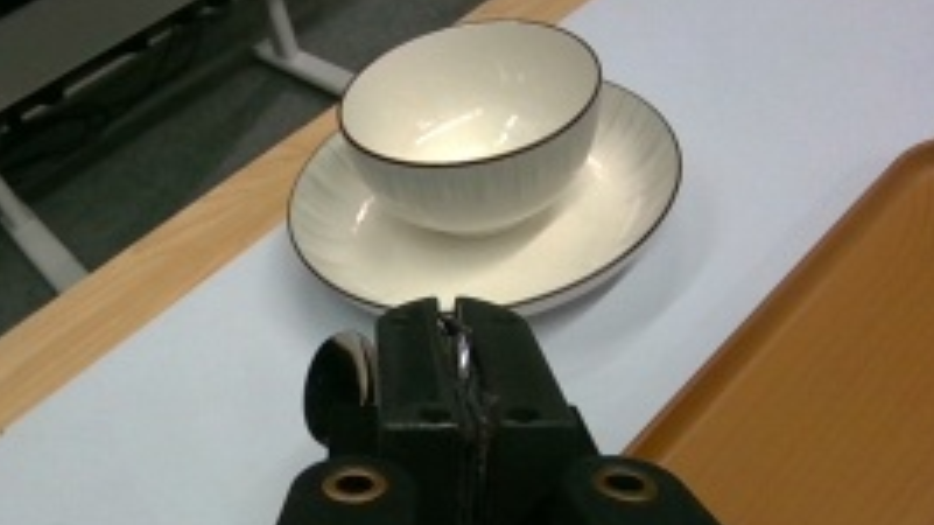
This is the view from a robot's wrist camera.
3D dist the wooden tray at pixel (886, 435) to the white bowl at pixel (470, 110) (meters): 0.226
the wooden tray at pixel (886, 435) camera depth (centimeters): 25.2
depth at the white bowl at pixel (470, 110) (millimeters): 373
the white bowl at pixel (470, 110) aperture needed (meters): 0.108
